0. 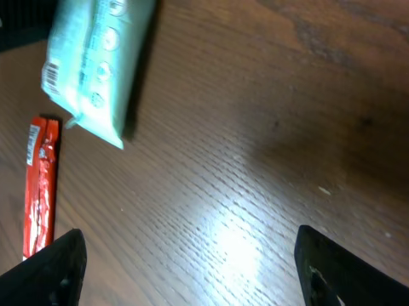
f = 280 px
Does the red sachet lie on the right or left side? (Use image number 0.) left
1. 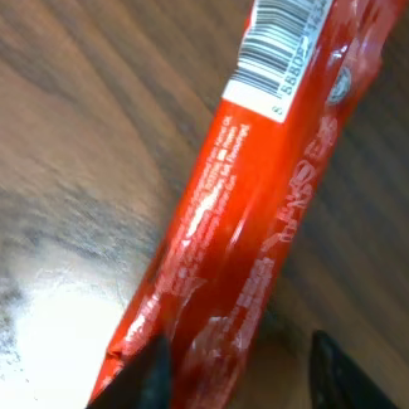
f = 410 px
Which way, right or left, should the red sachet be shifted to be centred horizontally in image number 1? left
